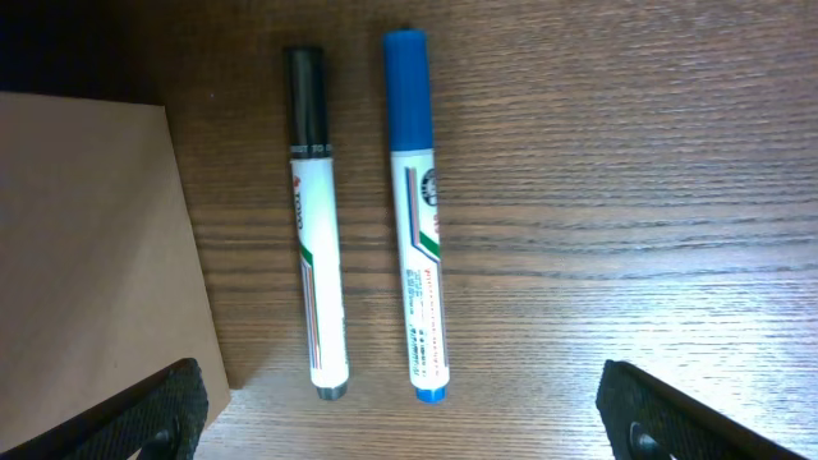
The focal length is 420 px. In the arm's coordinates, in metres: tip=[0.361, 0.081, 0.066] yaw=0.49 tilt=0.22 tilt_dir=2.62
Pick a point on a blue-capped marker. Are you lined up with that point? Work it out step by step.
Blue-capped marker: pixel (413, 179)
Where the gripper would land: (425, 284)
Offset right in the image ~ -0.004 m
Offset up in the image ~ 0.039 m
Image right, in the arm's axes = (cos(yaw), sin(yaw)) = (cos(0.49), sin(0.49)) = (0.882, 0.471)
Image up, in the arm's axes = (-sin(yaw), cos(yaw)) = (-0.471, 0.882)
Move = offset right * image right + offset up * image up = -0.004 * (0.882, 0.471) + 0.039 * (-0.471, 0.882) = (-0.022, 0.033) m
New position = tip + move = (0.361, 0.081) + (-0.022, 0.033) = (0.339, 0.114) m
Distance to move = sqrt((-0.022)**2 + 0.033**2) = 0.040 m
Lined up (within 0.02 m)? 0.040 >= 0.02, so no
